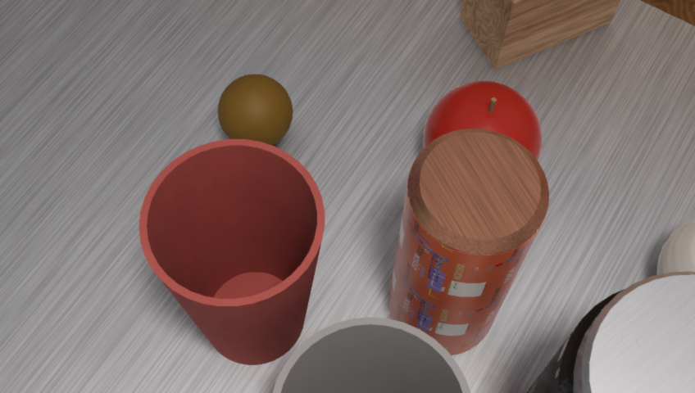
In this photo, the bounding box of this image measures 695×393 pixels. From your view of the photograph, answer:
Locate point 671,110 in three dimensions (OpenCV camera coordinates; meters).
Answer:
(0.183, -0.048, 0.510)

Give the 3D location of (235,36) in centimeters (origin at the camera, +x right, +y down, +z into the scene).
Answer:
(-6.5, -9.4, 52.8)

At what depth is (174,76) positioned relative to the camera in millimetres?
515

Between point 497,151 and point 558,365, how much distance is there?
83 mm

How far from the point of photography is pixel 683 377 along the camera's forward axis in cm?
28.4

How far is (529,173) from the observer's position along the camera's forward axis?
338 millimetres

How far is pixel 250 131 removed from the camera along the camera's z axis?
46.6 cm

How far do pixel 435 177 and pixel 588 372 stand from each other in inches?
3.62

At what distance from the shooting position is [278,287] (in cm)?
33.8

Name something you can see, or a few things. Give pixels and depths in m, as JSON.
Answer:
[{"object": "can", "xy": [465, 234], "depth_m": 0.326}, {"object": "ball", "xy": [255, 109], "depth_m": 0.462}]

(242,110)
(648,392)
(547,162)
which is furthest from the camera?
(547,162)

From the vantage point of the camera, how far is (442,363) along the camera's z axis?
0.355 meters

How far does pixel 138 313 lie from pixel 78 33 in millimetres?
179

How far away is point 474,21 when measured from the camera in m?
0.519

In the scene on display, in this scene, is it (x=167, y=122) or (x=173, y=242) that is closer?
(x=173, y=242)

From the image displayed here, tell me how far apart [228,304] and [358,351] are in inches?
2.73

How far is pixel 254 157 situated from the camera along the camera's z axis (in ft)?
1.217

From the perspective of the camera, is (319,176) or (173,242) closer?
(173,242)
